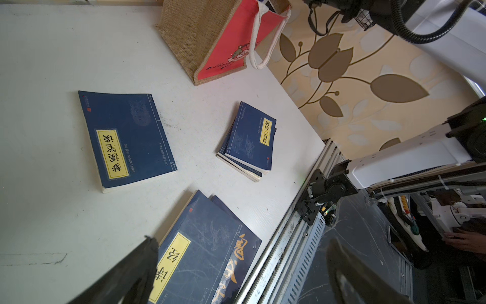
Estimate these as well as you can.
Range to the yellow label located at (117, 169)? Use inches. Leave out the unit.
11.9

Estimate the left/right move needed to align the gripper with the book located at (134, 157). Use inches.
left by 8.2

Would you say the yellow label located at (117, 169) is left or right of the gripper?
left

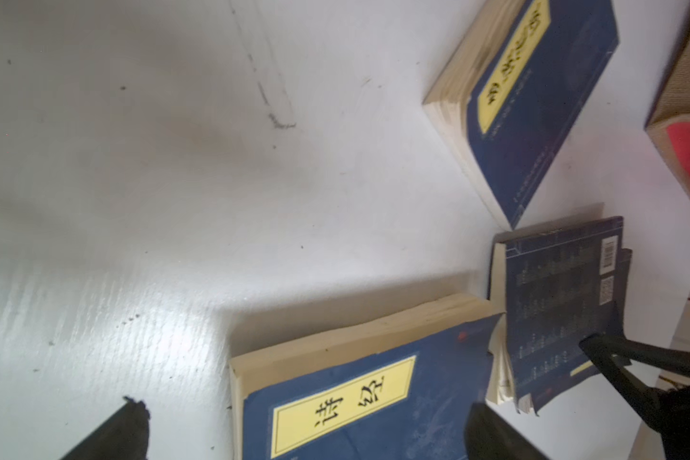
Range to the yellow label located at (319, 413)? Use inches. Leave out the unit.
6.6

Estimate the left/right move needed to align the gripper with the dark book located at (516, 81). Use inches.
right by 5.5

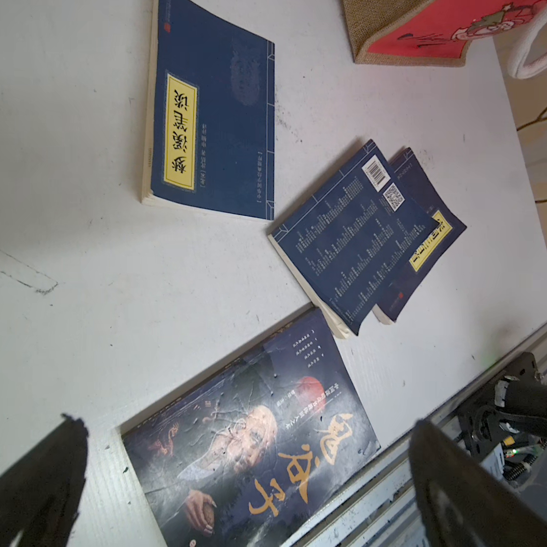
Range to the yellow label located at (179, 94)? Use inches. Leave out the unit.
11.6

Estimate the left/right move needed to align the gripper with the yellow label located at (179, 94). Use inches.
left by 2.4

